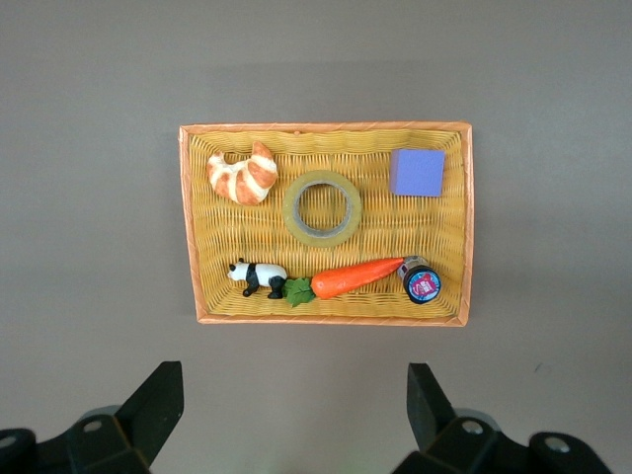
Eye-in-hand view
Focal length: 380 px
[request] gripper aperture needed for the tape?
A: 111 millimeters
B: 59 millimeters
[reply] A
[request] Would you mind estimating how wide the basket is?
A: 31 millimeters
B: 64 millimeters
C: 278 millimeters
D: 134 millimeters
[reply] C
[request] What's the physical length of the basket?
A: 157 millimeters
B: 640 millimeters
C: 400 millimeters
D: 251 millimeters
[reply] C
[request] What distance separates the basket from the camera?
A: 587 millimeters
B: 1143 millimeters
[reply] A
